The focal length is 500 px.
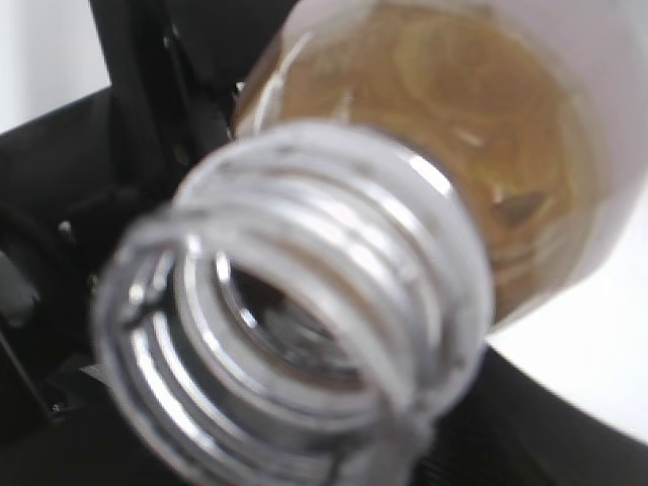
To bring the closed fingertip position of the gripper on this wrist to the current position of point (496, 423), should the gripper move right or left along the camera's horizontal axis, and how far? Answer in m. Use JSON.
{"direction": "right", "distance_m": 0.025}

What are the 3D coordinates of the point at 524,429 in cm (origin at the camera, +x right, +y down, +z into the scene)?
(2.6, 2.7, 6.6)

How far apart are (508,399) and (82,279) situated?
0.093 metres

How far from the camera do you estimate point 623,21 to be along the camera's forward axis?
0.195 m

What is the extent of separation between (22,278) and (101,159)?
0.034 meters

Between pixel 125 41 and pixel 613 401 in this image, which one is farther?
pixel 613 401

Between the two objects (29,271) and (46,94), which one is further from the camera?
(46,94)

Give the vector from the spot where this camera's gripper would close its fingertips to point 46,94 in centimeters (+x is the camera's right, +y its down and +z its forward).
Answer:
(-20.1, -11.9, 24.1)

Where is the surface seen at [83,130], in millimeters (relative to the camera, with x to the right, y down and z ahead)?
(-53, -21, 110)

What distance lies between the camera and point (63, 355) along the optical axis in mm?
121

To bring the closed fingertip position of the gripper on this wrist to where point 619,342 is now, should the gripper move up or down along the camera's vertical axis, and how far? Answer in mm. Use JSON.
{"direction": "down", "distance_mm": 29}

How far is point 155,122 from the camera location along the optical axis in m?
0.110

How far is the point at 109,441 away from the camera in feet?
0.211

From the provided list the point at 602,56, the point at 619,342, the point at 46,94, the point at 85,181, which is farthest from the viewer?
the point at 46,94

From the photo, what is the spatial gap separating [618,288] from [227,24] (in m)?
0.204

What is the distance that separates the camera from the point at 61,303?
116 millimetres

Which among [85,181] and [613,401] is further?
[613,401]

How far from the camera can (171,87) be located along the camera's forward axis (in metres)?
0.113

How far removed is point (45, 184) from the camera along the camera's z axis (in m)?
0.108

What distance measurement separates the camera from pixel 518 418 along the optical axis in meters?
0.069

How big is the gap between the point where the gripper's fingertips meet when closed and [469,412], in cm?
5.1

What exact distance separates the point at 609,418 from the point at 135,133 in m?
0.249

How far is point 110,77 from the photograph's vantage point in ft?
0.356

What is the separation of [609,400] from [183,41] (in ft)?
0.803

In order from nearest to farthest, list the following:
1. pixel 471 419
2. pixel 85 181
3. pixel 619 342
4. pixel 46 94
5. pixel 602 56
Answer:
1. pixel 471 419
2. pixel 85 181
3. pixel 602 56
4. pixel 619 342
5. pixel 46 94

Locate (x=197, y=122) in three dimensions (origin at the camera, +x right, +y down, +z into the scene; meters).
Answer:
(-0.030, -0.024, 0.115)

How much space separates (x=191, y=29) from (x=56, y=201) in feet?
0.155
